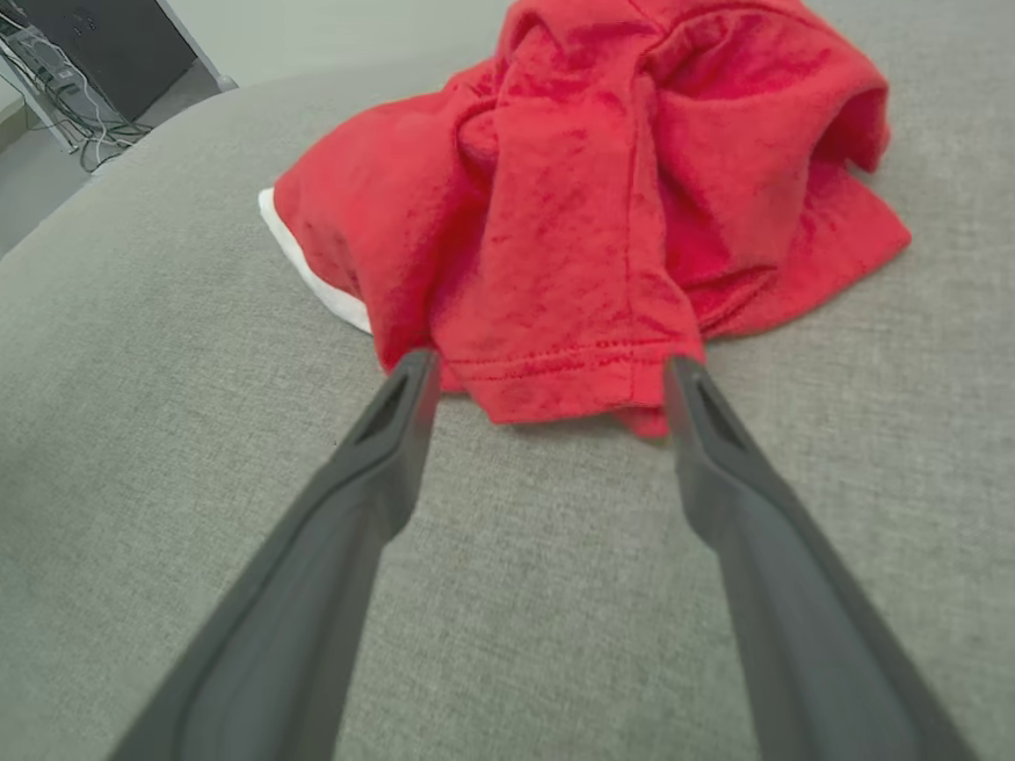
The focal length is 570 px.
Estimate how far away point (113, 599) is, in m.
0.19
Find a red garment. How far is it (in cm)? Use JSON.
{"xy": [587, 211], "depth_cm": 14.3}
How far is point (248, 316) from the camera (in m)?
0.25
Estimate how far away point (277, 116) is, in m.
0.42
